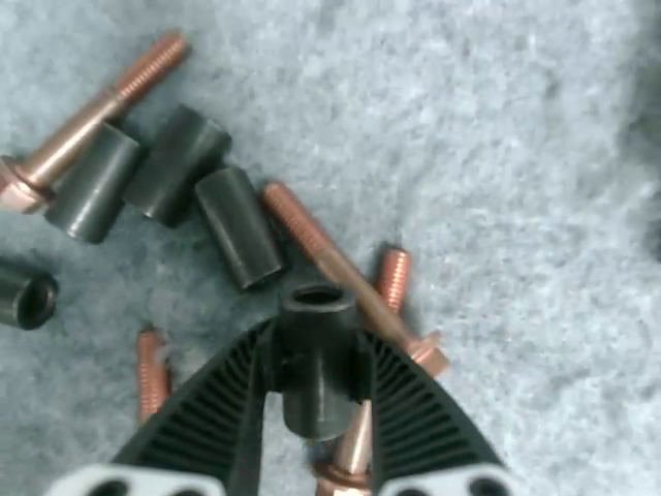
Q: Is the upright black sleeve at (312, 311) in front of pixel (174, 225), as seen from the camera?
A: Yes
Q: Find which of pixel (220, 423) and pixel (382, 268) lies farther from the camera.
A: Pixel (382, 268)
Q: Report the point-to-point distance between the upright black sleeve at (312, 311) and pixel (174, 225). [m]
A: 0.061 meters
